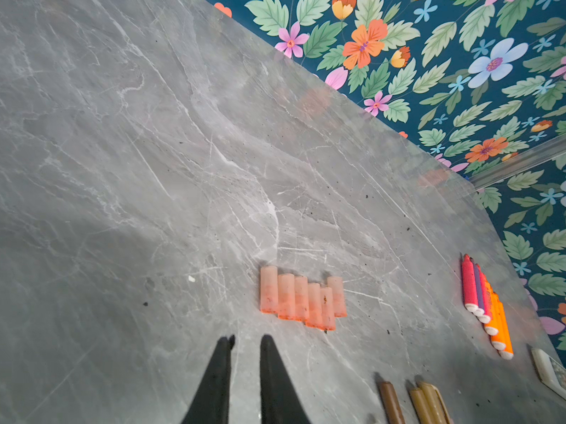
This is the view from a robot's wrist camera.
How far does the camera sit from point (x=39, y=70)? 0.165 metres
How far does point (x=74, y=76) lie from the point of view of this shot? 0.181 metres
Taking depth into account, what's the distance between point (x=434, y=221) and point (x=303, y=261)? 0.375 metres
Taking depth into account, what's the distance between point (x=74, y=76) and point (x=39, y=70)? 0.023 metres
